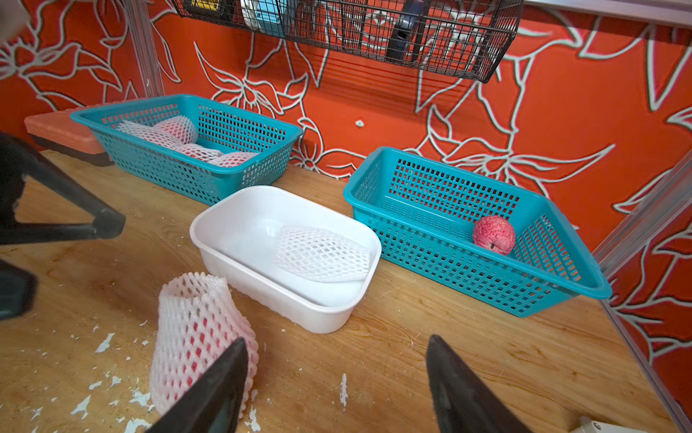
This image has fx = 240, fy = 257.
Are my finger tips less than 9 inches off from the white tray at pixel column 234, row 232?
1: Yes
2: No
2: No
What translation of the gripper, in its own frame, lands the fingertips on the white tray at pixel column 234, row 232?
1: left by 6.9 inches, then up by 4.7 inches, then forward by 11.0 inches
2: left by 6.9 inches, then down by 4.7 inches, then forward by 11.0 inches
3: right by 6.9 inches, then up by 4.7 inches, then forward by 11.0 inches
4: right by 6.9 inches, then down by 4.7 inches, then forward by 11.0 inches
2: left by 6.9 inches, then down by 4.7 inches, then forward by 11.0 inches
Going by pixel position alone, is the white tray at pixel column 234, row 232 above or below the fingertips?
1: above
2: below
1: above
